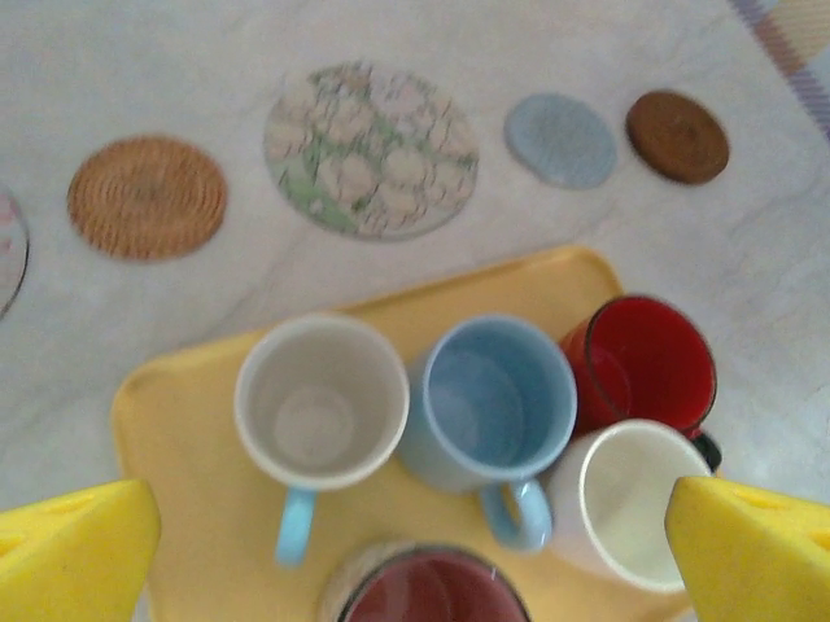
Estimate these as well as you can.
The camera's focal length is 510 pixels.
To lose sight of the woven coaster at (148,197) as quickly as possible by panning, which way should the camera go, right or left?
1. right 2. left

1

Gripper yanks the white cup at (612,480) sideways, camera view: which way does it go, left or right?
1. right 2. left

2

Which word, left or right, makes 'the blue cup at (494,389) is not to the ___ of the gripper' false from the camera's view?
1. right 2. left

1

